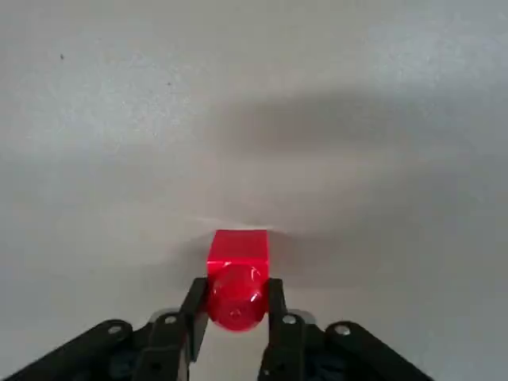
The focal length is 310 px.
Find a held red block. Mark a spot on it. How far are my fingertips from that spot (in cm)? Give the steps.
Where the fingertips would meet: pixel (239, 294), depth ≈ 15.6 cm
Held red block: pixel (237, 255), depth ≈ 14.8 cm
Forward = object depth − fingertip depth = 14.8 − 15.6 = -0.8 cm
Right of the fingertips ≈ 0.0 cm
Down from the fingertips ≈ -2.2 cm
Distance = √(forward² + right² + down²) = √((-0.8)² + 0.0² + (-2.2)²) = 2.3 cm
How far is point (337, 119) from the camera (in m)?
0.157
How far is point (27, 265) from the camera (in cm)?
17.8
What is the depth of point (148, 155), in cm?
16.2
